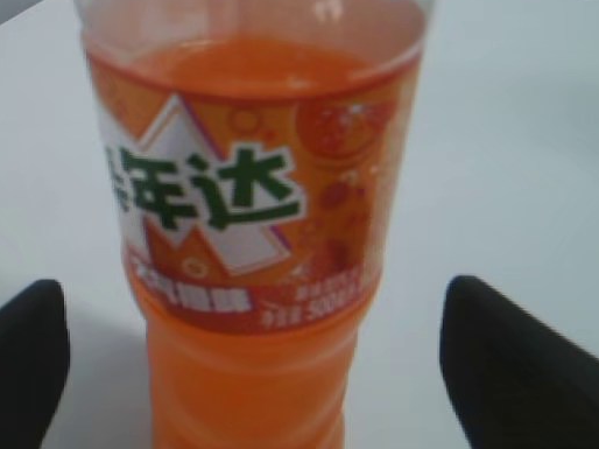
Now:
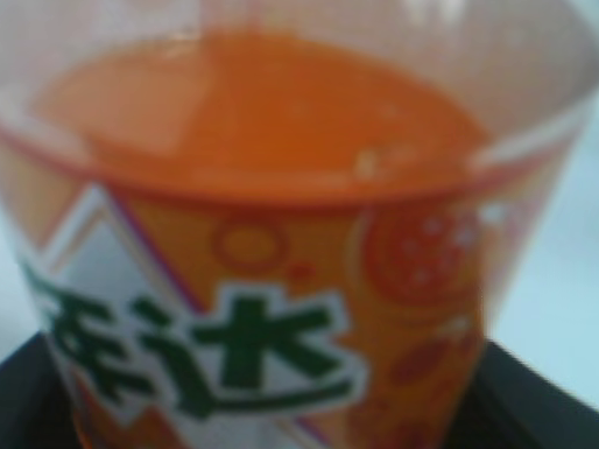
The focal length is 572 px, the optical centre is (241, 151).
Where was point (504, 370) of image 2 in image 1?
on the gripper
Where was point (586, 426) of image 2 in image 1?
on the gripper
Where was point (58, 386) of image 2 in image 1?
on the gripper
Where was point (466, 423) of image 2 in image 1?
on the gripper
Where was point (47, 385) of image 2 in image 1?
on the gripper
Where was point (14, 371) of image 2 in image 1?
on the gripper
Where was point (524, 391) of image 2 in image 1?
on the gripper
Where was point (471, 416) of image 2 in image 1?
on the gripper
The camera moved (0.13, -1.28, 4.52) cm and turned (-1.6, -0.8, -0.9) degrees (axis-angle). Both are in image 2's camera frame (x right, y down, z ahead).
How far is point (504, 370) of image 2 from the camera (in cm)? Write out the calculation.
Match in image 1: it moves with the camera, so can't triangulate
Estimated depth ≈ 8.2 cm
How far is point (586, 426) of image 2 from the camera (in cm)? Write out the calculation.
Match in image 1: it moves with the camera, so can't triangulate
Estimated depth ≈ 6.9 cm
